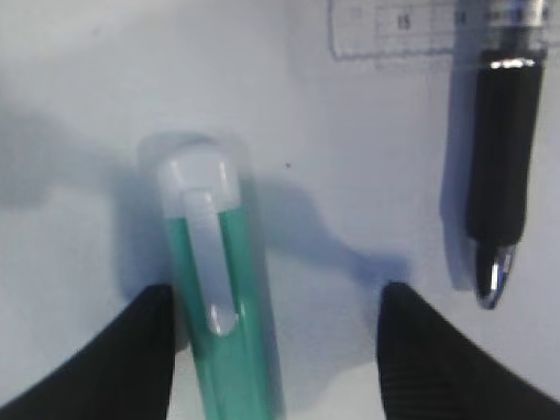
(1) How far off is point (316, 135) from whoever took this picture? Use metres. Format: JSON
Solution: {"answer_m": 0.111}
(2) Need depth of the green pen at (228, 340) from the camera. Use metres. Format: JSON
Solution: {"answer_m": 0.115}
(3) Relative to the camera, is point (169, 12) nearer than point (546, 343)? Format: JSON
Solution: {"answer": true}
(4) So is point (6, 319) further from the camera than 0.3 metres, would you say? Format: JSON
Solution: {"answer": false}
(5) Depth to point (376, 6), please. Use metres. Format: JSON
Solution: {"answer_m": 0.104}
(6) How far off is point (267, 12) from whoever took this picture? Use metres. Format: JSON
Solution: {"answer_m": 0.103}
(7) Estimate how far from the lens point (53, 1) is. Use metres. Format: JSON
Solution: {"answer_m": 0.101}
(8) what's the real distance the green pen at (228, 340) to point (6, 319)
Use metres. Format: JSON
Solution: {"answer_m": 0.049}
